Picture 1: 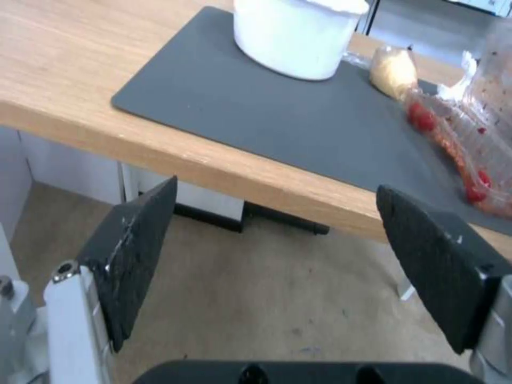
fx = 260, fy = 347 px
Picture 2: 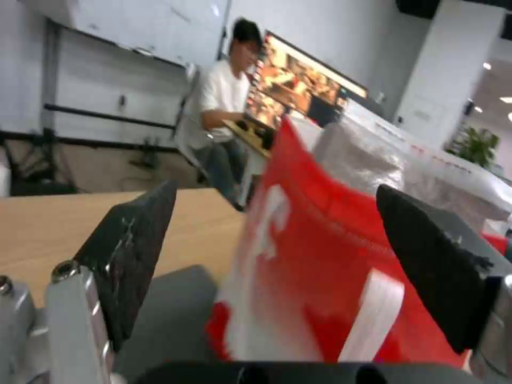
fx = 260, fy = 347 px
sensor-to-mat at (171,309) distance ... 42.1cm
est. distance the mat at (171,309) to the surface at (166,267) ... 8.4cm
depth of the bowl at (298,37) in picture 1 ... 37.8cm
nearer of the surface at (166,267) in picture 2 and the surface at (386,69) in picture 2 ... the surface at (166,267) in picture 2
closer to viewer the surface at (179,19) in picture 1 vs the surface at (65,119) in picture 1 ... the surface at (65,119) in picture 1
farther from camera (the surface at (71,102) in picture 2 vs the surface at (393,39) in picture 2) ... the surface at (393,39) in picture 2
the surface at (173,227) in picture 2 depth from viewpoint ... 59.6cm
